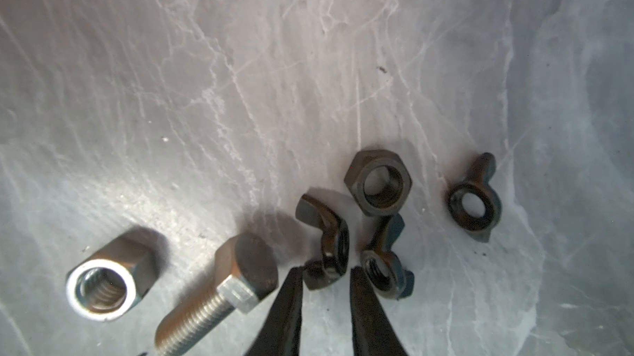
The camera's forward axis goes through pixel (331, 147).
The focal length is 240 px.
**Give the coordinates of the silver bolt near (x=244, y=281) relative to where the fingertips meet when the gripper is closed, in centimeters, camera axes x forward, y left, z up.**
[-1.5, 2.7, 0.7]

